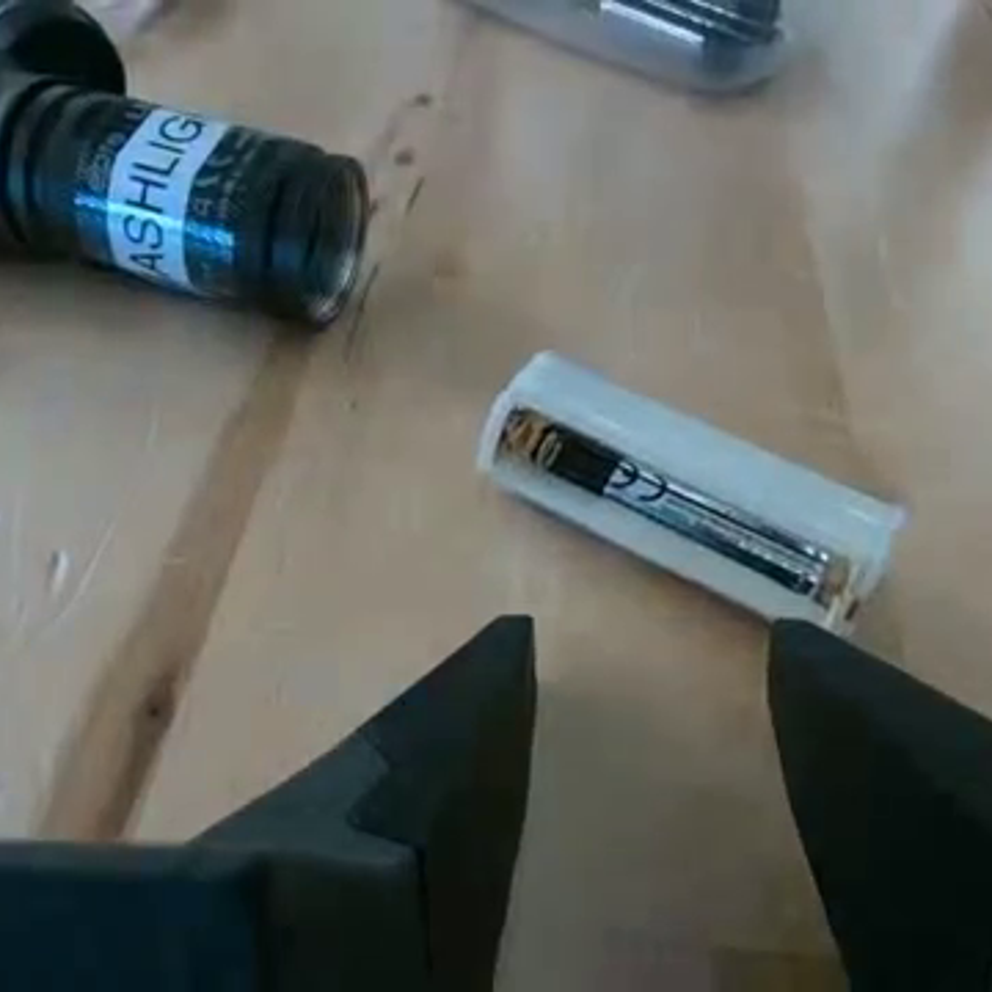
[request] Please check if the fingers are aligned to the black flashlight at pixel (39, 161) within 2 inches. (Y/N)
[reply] N
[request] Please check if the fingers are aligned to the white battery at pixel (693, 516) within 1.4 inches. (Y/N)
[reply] Y
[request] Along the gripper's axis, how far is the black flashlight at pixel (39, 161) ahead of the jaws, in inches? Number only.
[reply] 1.8
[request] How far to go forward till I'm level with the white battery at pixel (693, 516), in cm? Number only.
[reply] 1.1
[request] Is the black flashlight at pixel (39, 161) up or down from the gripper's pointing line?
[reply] up
